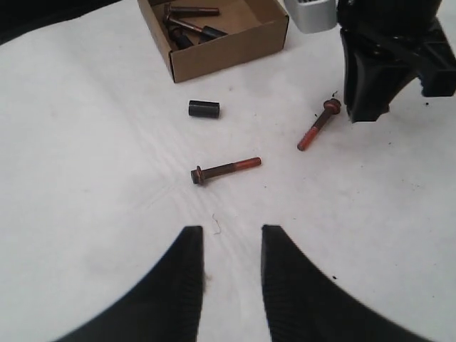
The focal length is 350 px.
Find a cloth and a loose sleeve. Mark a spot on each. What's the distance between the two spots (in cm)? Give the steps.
Cloth: at (86, 179), depth ≈ 35.9 cm
Loose sleeve: at (204, 108), depth ≈ 38.8 cm
Gap in the image plane ≈ 14.0 cm
Depth gap = 38.8 - 35.9 = 2.9 cm
Total distance = sqrt(gap in the image plane^2 + depth gap^2) = sqrt(14.0^2 + 2.9^2) = 14.3 cm
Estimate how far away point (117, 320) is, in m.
0.07
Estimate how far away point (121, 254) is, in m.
0.32
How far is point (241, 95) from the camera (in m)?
0.42
